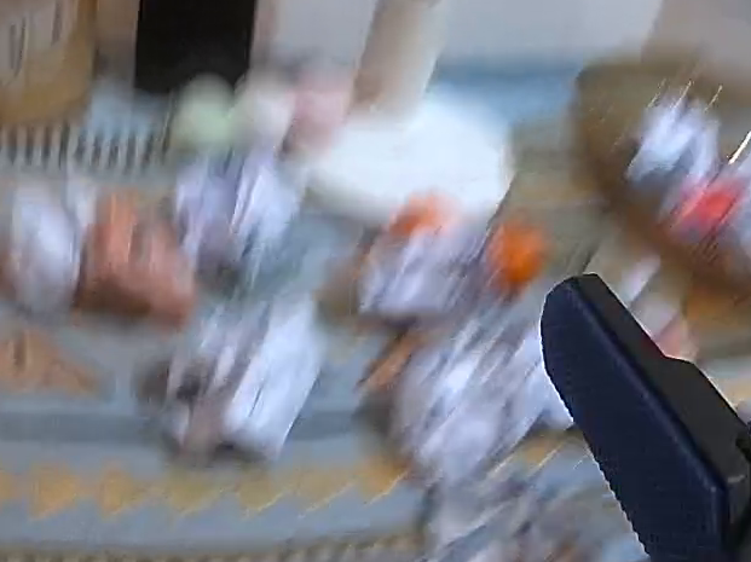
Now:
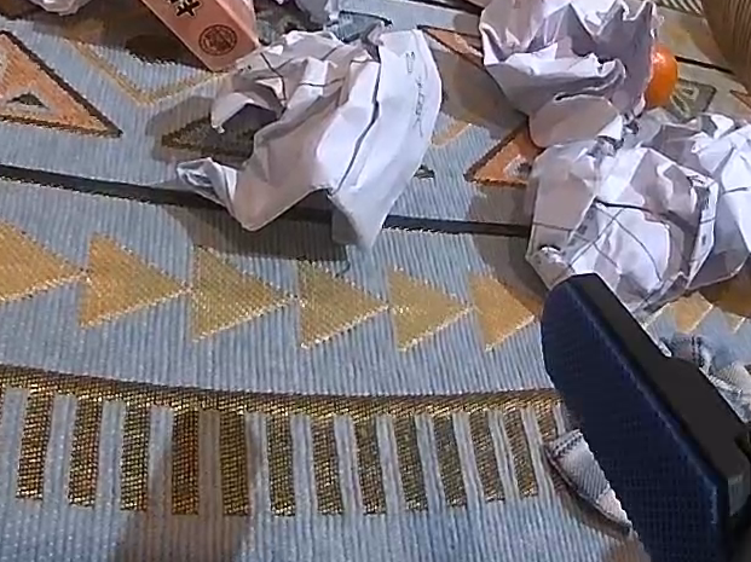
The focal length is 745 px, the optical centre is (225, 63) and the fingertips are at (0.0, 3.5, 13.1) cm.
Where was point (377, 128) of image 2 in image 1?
[267, 390]
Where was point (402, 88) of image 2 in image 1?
[285, 357]
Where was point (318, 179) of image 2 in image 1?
[227, 432]
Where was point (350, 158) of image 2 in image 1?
[249, 414]
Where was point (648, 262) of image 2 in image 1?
[477, 440]
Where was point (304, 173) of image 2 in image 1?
[219, 428]
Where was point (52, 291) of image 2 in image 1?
[83, 500]
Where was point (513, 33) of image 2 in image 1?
[384, 277]
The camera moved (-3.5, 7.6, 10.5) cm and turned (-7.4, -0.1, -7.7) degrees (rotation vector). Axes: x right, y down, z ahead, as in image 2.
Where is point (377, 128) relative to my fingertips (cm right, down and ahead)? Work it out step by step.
In image 1: (267, 390)
Lens distortion: too large to triangulate
Depth by eye ≈ 17.7 cm
Right of the camera = (x - centre x) × depth / focal length = (377 - 225) × 17.7 / 745 = 3.6 cm
Down from the camera = (y - centre y) × depth / focal length = (128 - 63) × 17.7 / 745 = 1.5 cm
From the fingertips = (right, down, depth) - fingertips = (3.6, 1.5, 17.7) - (0.0, 3.5, 13.1) = (3.6, -2.0, 4.6) cm
Between the fingers? no
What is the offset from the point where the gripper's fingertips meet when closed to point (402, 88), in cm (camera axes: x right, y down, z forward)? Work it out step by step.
In image 1: (285, 357)
Lens distortion: too large to triangulate
Depth by eye ≈ 18.4 cm
Right of the camera = (x - centre x) × depth / focal length = (402 - 225) × 18.4 / 745 = 4.4 cm
Down from the camera = (y - centre y) × depth / focal length = (88 - 63) × 18.4 / 745 = 0.6 cm
From the fingertips = (right, down, depth) - fingertips = (4.4, 0.6, 18.4) - (0.0, 3.5, 13.1) = (4.4, -2.9, 5.3) cm
Between the fingers? no
